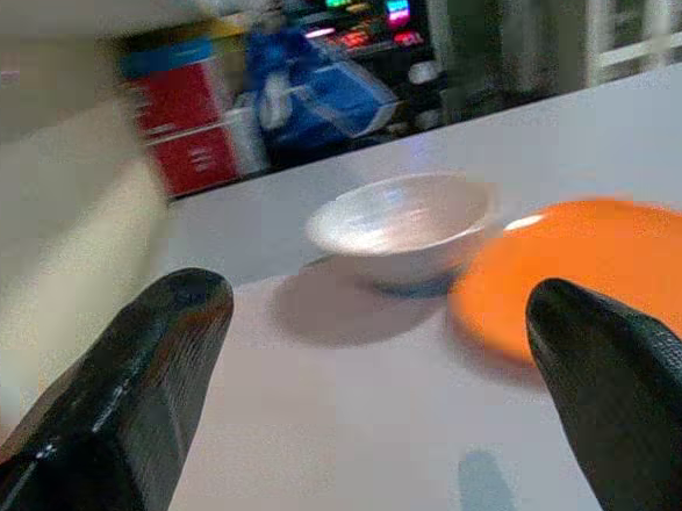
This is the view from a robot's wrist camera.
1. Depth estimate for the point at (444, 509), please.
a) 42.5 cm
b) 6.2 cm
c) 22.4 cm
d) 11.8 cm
c)
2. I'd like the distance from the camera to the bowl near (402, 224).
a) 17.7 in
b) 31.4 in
a)
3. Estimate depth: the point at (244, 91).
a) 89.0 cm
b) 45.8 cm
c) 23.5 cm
a)
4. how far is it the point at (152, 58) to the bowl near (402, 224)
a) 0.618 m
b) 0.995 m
a)
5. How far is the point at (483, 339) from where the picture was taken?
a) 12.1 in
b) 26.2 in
a)
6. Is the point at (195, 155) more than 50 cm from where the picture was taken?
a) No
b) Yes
b)
